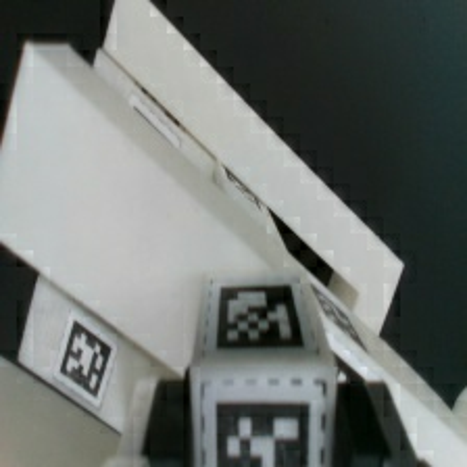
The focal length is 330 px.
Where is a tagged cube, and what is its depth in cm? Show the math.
Position in the image: (263, 372)
Opposite edges: (190, 372), (334, 372)
Size in the image = 334 - 190 = 144 px
Actual size: about 3.0 cm
Distance from the camera = focal length * actual size / size in the image = 330 * 3.0 / 144 = 6.9 cm
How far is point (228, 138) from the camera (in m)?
0.165
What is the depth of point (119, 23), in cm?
14.8
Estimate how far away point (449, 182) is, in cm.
21.9
